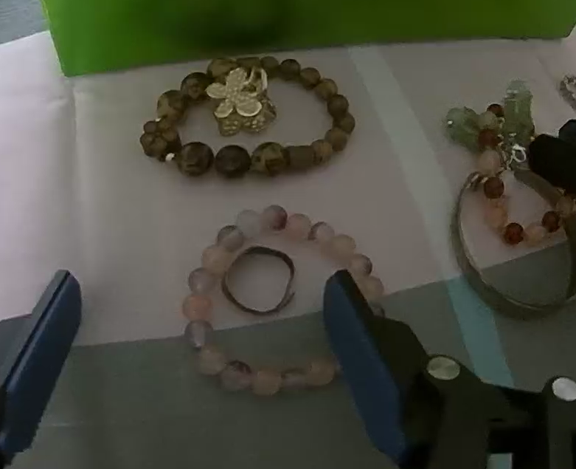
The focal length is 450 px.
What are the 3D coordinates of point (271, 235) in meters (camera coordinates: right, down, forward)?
(-0.005, 0.000, 0.139)

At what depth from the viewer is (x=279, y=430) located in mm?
116

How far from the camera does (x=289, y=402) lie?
12.0cm

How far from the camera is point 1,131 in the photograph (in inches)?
5.43

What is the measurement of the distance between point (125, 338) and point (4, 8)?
0.167 m

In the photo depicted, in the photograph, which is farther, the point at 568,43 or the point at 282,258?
the point at 568,43

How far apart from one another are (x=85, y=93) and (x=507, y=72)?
0.629 feet

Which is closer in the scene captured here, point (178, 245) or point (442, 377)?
point (442, 377)

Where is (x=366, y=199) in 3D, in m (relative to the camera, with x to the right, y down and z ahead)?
(0.026, -0.011, 0.151)

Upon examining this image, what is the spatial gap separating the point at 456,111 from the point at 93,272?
0.485 feet

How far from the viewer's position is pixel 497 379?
13.1 centimetres

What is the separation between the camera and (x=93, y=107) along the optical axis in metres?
0.149

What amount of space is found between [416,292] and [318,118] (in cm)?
7.1

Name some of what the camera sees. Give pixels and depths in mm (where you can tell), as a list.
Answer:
- thin dark ring [263, 281]
- gold flower brooch [241, 103]: 146 mm

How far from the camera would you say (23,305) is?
116mm

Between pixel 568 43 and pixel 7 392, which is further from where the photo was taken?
pixel 568 43

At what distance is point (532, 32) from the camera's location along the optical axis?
205 mm

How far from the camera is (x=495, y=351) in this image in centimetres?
13.5
